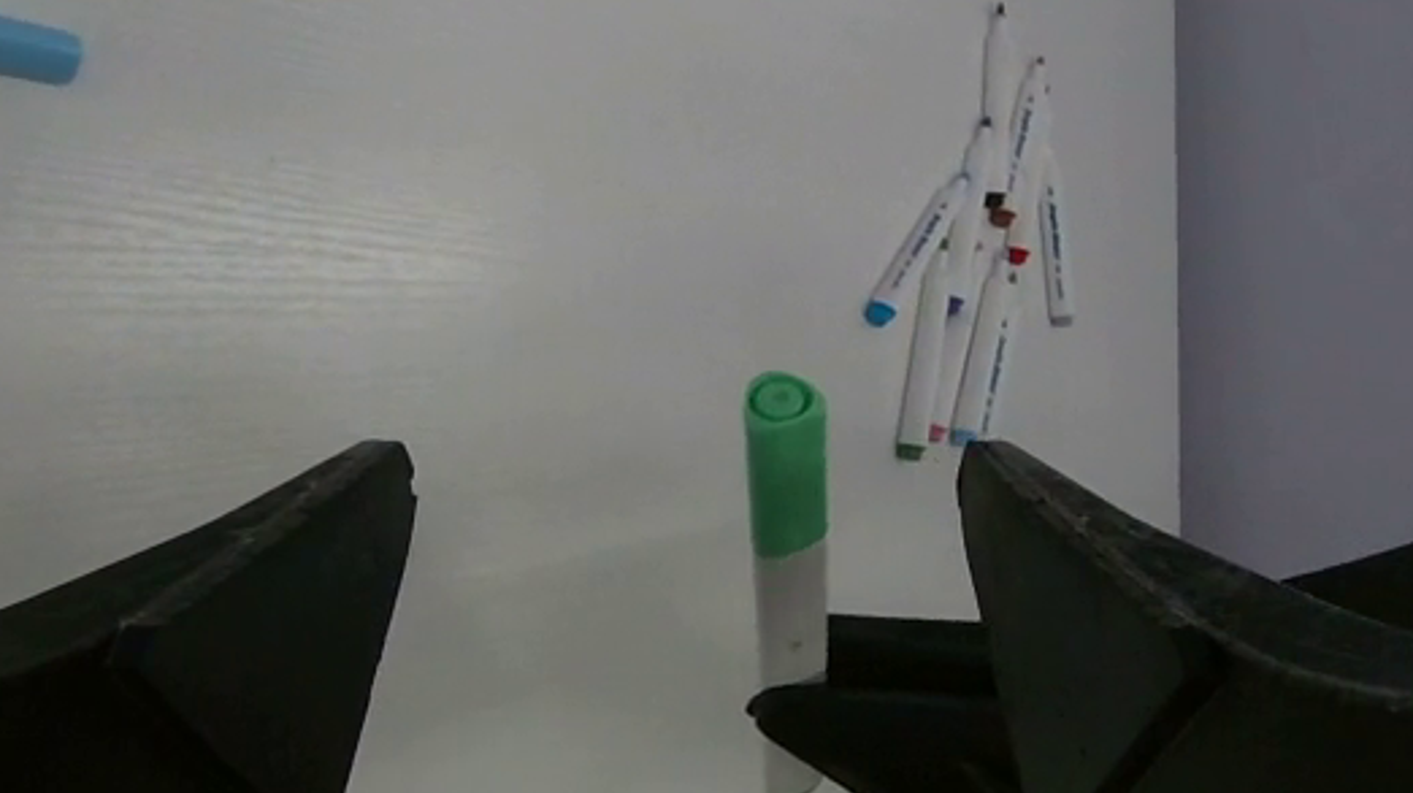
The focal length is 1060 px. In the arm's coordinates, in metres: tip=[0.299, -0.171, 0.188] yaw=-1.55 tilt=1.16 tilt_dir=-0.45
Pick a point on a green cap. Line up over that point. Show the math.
Green cap: at (786, 464)
Spot straight below the gripper: (208, 440)
Gap right in the image ~ 0.017 m
Gap up in the image ~ -0.001 m
Image right, in the arm's axes = (cos(yaw), sin(yaw)) = (cos(-1.55), sin(-1.55)) = (0.021, -1.000)
Image up, in the arm's axes = (-sin(yaw), cos(yaw)) = (1.000, 0.021)
Move = gap right * image right + gap up * image up = 0.017 * (0.021, -1.000) + (-0.001) * (1.000, 0.021) = (-0.001, -0.017) m
New position = tip + move = (0.299, -0.171) + (-0.001, -0.017) = (0.298, -0.188) m
Length of the move = sqrt((-0.001)**2 + (-0.017)**2) = 0.017 m
Lined up already (within 0.02 m)? 0.017 < 0.02, so yes
